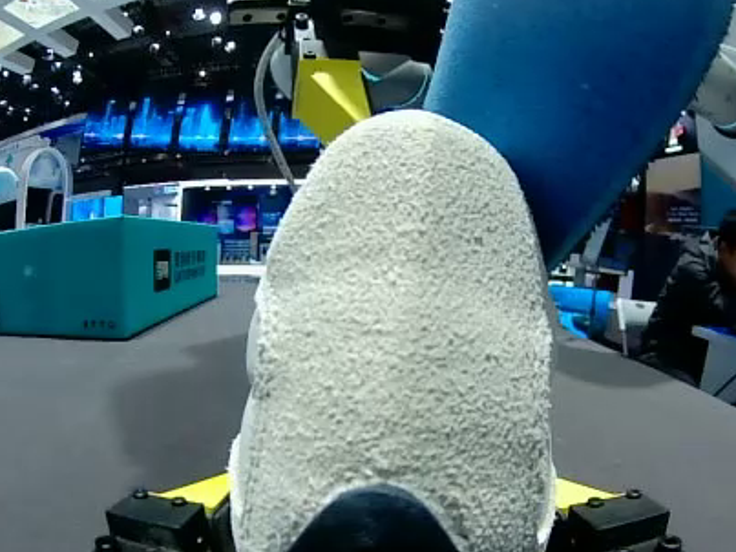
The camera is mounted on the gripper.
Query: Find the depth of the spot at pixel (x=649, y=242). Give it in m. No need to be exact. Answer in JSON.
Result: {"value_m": 3.79}
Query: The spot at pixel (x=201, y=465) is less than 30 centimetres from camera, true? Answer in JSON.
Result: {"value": true}
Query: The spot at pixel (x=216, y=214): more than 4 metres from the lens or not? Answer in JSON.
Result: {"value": true}
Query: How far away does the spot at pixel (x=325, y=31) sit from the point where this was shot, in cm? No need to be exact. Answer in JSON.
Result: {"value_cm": 16}
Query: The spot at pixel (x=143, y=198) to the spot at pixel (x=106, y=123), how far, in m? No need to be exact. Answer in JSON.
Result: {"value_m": 1.53}
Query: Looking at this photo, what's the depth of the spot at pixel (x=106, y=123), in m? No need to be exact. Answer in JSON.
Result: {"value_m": 4.72}
